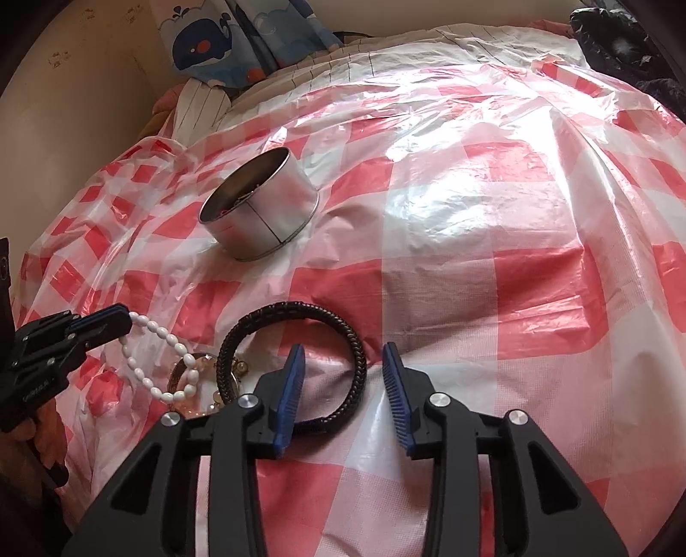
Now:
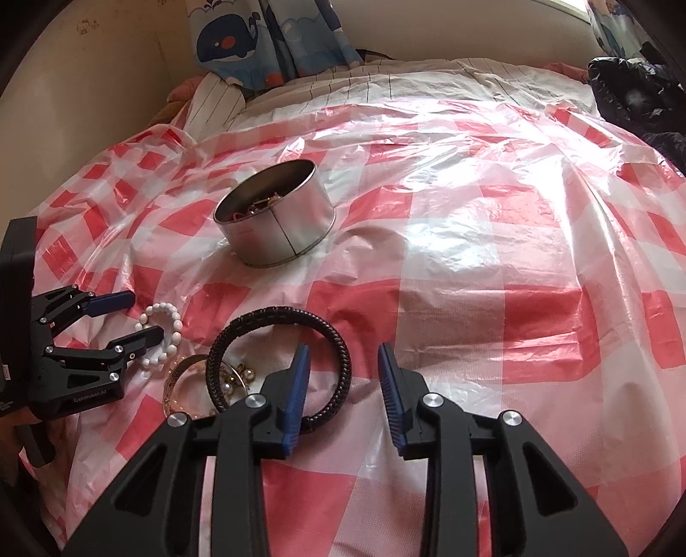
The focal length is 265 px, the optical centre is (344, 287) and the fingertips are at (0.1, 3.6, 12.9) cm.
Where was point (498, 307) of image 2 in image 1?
[489, 278]
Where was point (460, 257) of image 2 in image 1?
[443, 226]
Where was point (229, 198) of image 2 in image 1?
[214, 197]
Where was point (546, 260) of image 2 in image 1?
[541, 217]
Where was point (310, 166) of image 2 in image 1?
[285, 154]
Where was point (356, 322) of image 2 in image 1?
[340, 308]
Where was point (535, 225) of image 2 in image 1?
[526, 180]
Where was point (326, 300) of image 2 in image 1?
[309, 286]
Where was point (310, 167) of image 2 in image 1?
[284, 155]
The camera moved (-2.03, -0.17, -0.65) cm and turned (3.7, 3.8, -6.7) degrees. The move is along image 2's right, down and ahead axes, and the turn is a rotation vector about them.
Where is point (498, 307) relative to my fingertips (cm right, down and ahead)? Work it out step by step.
Same point in image 1: (489, 278)
Lens distortion: too large to triangulate
Depth ≈ 11.9 cm
Right of the camera ≈ 7.9 cm
Down from the camera ≈ 1.1 cm
Offset = (right, down, depth) − fingertips = (7.9, 1.1, 11.9) − (0.1, 3.6, 12.9) = (7.8, -2.5, -1.0) cm
Between the fingers? no
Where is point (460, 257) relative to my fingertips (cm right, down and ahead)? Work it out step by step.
Same point in image 1: (443, 226)
Lens distortion: small
Corrected for the turn = (443, 226) rotated by (-3.7, -3.8, 6.7) degrees = (428, 255)
Disparity in x = 428 − 460 = -32 px
Pixels from centre = 428 − 344 = 84 px
Depth = (focal length × move right − pixels from centre × move ahead) / disparity = (265 × (-2.03) − 84 × (-0.65)) / (-32) = (-537.95 − (-54.6)) / (-32) = -483.35 / (-32) = 15.1 cm
Right of the camera ≈ 7.1 cm
Down from the camera ≈ -1.8 cm
Offset = (right, down, depth) − fingertips = (7.1, -1.8, 15.1) − (0.1, 3.6, 12.9) = (7.0, -5.4, 2.2) cm
Between the fingers? no
